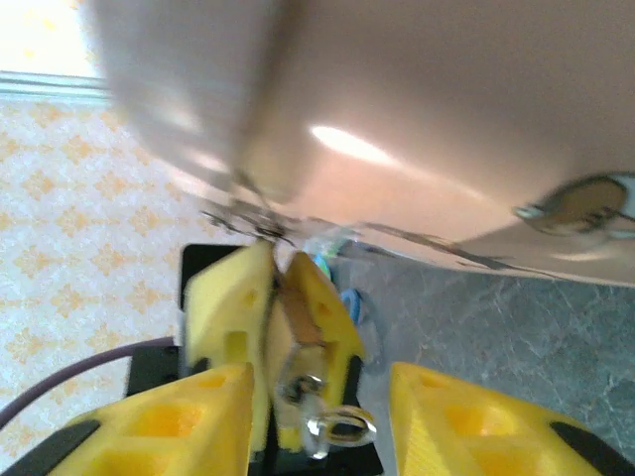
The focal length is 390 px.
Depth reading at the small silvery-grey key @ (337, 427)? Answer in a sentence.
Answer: As far as I can tell, the small silvery-grey key @ (337, 427) is 13.0cm from the camera.
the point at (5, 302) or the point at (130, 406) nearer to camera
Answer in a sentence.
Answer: Of the point at (5, 302) and the point at (130, 406), nearest the camera position is the point at (130, 406).
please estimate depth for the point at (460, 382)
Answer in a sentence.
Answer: The point at (460, 382) is at a depth of 7.9cm.
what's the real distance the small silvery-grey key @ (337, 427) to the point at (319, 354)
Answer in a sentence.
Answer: In the real scene, the small silvery-grey key @ (337, 427) and the point at (319, 354) are separated by 4.7cm, point to point.
